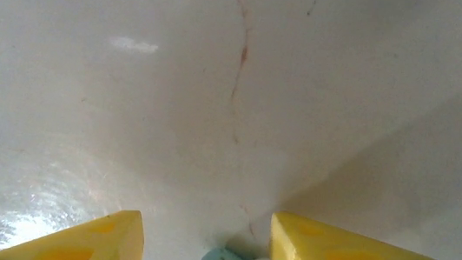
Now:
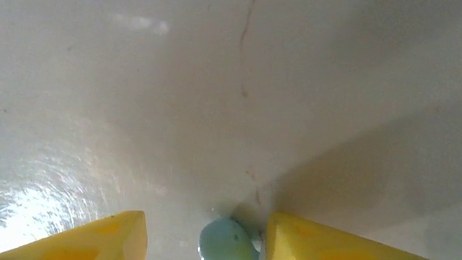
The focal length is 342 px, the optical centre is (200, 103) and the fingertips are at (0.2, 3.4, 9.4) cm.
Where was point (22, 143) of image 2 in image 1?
[35, 177]
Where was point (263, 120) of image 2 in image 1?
[253, 160]
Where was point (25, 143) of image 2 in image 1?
[38, 177]
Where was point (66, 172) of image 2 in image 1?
[74, 203]
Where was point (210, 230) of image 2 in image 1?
[208, 259]
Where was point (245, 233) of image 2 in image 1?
out of view
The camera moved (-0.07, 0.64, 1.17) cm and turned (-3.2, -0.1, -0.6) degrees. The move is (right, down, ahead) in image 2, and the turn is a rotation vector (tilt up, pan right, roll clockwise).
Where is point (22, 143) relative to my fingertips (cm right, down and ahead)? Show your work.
Same point in image 1: (35, 177)
Lens distortion: small
Corrected for the turn = (35, 177) rotated by (3.2, 0.1, 0.6) degrees = (37, 155)
Disparity in x = 37 − 22 = 15 px
Pixels from centre = 37 − 200 = -163 px
Depth = (focal length × move right − pixels from centre × move ahead) / disparity = (342 × (-0.07) − (-163) × 1.17) / 15 = (-23.94 − (-190.71)) / 15 = 166.77 / 15 = 11.1 cm
Right of the camera = (x − centre x) × depth / focal length = (22 − 200) × 11.1 / 342 = -5.8 cm
Down from the camera = (y − centre y) × depth / focal length = (143 − 103) × 11.1 / 342 = 1.3 cm
From the fingertips = (right, down, depth) − fingertips = (-5.8, 1.3, 11.1) − (0.2, 3.4, 9.4) = (-6.0, -2.1, 1.7) cm
Would the fingertips close on that exact spot? no
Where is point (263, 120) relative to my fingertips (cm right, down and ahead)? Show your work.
Same point in image 1: (253, 160)
Lens distortion: small
Corrected for the turn = (253, 160) rotated by (3.2, 0.1, 0.6) degrees = (253, 141)
Disparity in y = 141 − 120 = 21 px
Pixels from centre = 141 − 103 = 38 px
Depth = (focal length × move down − pixels from centre × move ahead) / disparity = (342 × 0.64 − 38 × 1.17) / 21 = (218.88 − 44.46) / 21 = 174.42 / 21 = 8.3 cm
Right of the camera = (x − centre x) × depth / focal length = (263 − 200) × 8.3 / 342 = 1.5 cm
Down from the camera = (y − centre y) × depth / focal length = (120 − 103) × 8.3 / 342 = 0.4 cm
From the fingertips = (right, down, depth) − fingertips = (1.5, 0.4, 8.3) − (0.2, 3.4, 9.4) = (1.3, -3.0, -1.1) cm
Would the fingertips close on that exact spot? no
